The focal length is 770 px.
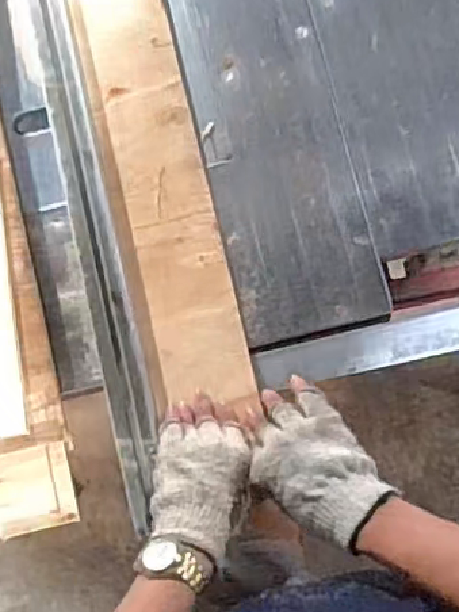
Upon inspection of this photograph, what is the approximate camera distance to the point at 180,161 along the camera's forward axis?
76.7 centimetres

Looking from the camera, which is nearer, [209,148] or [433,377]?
[209,148]

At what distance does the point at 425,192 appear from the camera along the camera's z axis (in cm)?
74.2

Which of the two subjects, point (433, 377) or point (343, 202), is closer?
point (343, 202)

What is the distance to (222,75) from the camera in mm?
790

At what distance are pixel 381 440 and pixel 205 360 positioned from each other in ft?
2.409

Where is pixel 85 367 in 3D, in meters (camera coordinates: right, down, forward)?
(-0.137, 0.060, 0.728)

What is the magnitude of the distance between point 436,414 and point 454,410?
3.1 centimetres

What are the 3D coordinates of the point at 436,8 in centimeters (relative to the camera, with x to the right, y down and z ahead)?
(20.5, -29.2, 78.8)

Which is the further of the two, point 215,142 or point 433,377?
point 433,377

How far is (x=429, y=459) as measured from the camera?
1.342 metres

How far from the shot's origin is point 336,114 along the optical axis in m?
0.770

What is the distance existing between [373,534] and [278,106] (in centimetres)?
43.3

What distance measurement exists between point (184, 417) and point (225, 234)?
18.4cm

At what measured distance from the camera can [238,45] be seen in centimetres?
79.5

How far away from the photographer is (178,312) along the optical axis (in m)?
0.727

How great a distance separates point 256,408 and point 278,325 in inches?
3.22

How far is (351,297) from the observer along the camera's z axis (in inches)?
28.29

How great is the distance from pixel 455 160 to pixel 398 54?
0.400 feet

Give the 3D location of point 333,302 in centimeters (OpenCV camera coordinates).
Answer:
(9.8, -0.2, 72.1)

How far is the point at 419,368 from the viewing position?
4.475 ft
